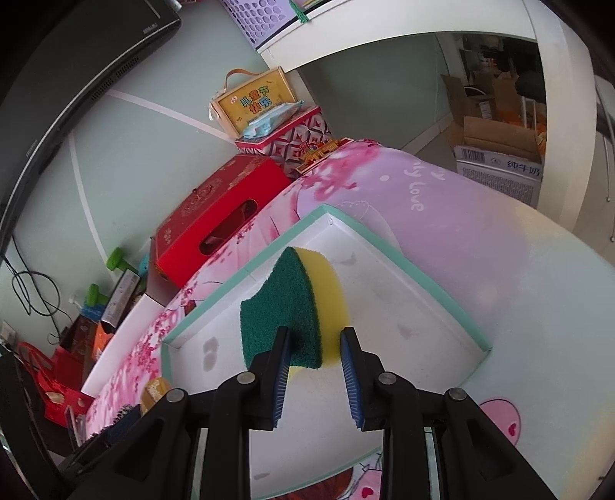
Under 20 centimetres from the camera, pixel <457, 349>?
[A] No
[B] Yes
[B] Yes
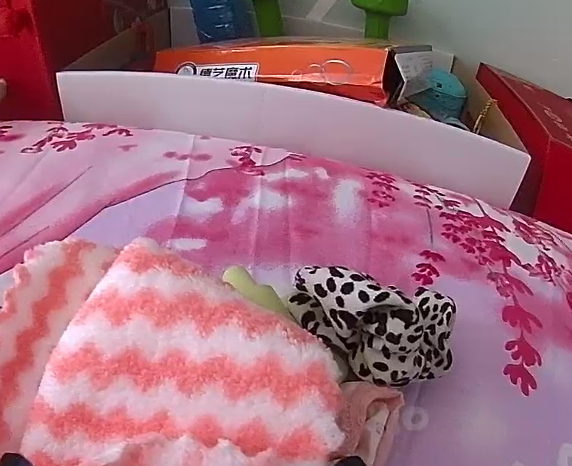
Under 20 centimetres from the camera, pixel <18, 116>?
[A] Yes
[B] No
[B] No
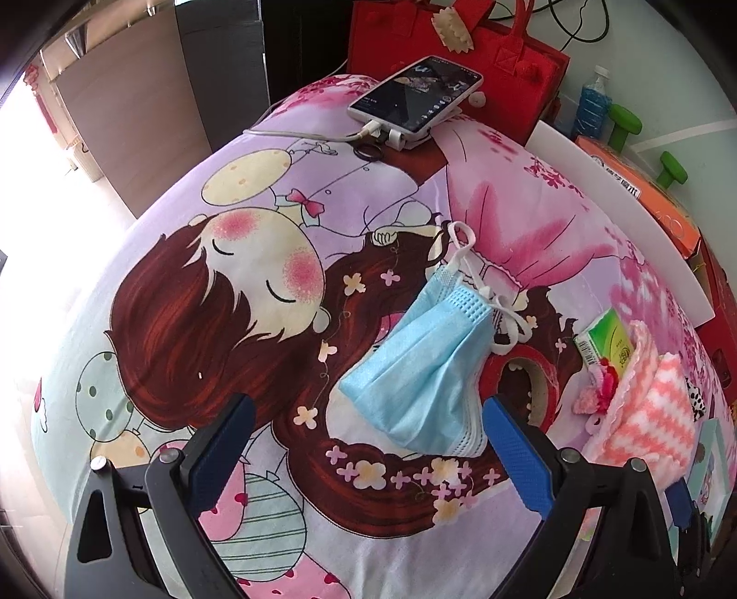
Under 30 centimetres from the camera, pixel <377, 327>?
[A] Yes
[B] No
[A] Yes
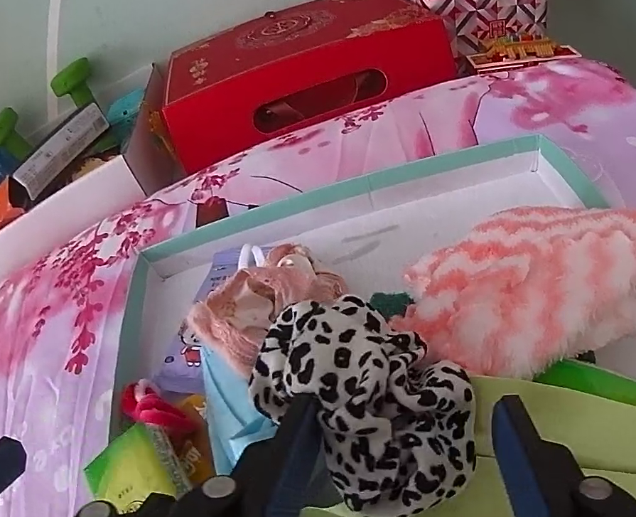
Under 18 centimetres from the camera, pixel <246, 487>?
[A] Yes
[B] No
[A] Yes
